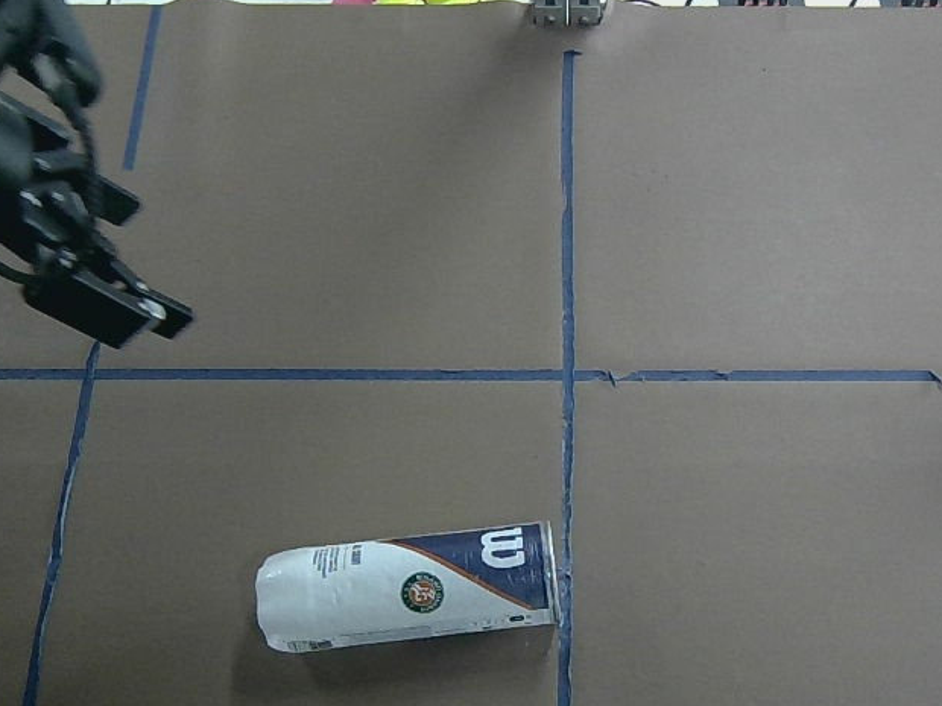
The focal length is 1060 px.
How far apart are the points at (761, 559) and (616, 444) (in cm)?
15.2
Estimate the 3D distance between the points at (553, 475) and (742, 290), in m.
0.239
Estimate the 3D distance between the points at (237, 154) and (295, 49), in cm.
13.2
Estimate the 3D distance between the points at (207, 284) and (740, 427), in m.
0.479
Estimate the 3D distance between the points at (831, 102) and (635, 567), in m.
0.496
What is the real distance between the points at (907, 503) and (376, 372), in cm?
45.3
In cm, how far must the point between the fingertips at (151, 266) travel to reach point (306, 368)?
26.2
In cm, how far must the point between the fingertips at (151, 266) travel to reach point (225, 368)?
26.3
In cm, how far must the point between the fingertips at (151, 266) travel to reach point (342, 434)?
26.3
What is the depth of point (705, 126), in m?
0.988
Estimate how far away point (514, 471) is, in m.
0.866
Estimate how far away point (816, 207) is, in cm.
96.4
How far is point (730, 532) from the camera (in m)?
0.850
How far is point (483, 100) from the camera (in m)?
1.002
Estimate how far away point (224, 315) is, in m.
0.916
